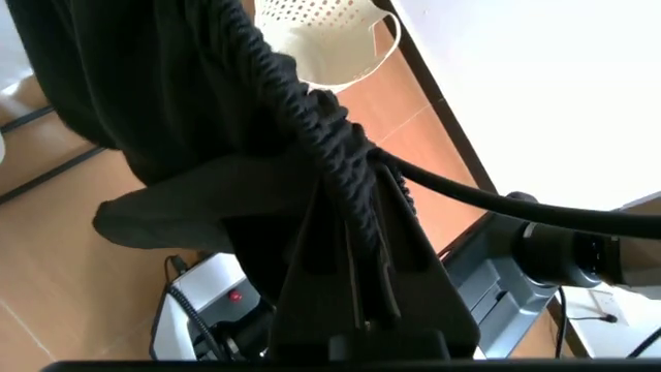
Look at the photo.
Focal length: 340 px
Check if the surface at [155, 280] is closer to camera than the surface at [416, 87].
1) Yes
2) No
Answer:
1
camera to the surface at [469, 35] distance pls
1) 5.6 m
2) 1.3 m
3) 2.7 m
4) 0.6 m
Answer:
2
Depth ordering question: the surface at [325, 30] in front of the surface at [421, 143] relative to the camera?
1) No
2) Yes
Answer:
2
